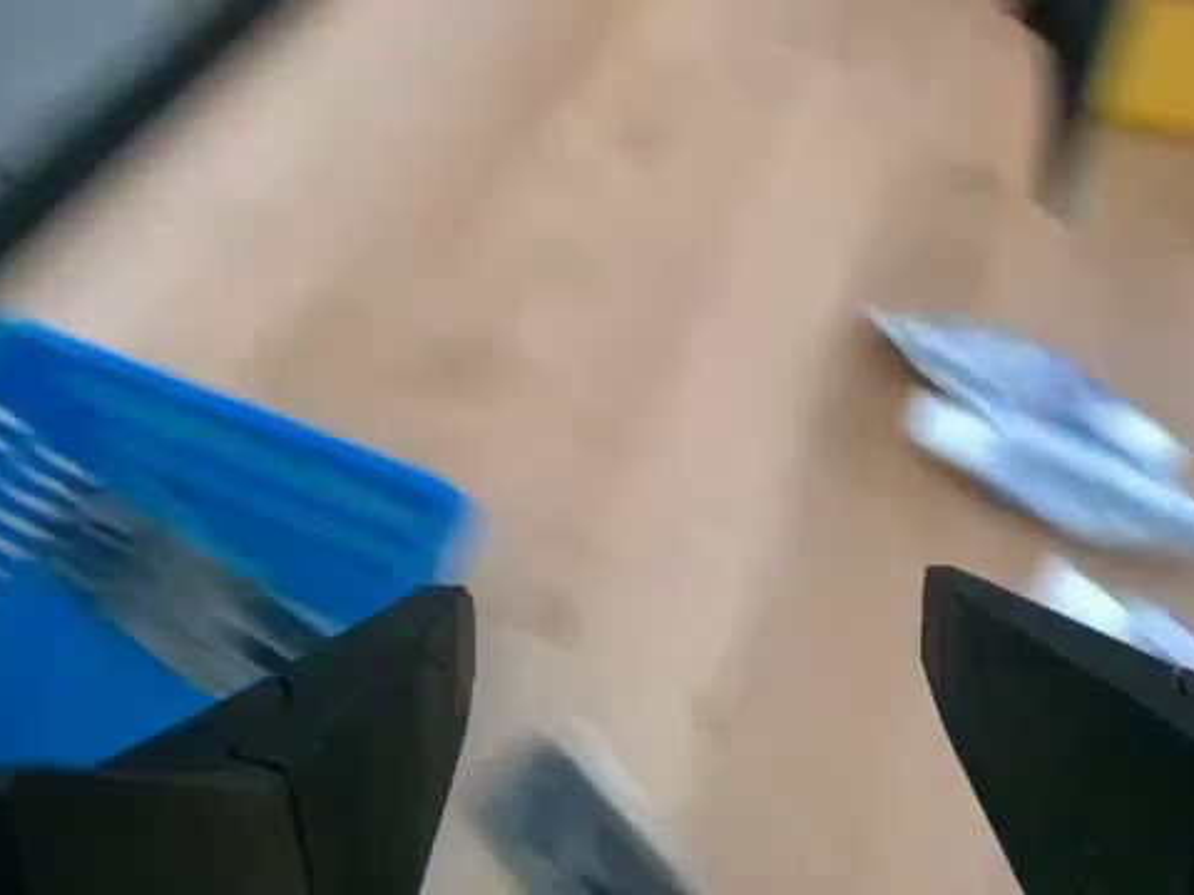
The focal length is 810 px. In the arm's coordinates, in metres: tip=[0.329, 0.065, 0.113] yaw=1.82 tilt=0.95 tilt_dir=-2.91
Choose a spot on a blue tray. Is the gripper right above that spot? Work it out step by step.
Blue tray: pixel (23, 684)
Spot straight below the gripper: (650, 788)
Error right in the image: about -0.175 m
Error up in the image: about 0.028 m
Image right, in the arm's axes = (cos(yaw), sin(yaw)) = (cos(1.82), sin(1.82)) = (-0.247, 0.969)
Image up, in the arm's axes = (-sin(yaw), cos(yaw)) = (-0.969, -0.247)
Move = error right * image right + error up * image up = -0.175 * (-0.247, 0.969) + 0.028 * (-0.969, -0.247) = (0.016, -0.176) m
New position = tip + move = (0.329, 0.065) + (0.016, -0.176) = (0.345, -0.111) m
Distance to move = sqrt(0.016^2 + (-0.176)^2) = 0.177 m
Lined up (within 0.02 m)? 0.177 >= 0.02, so no
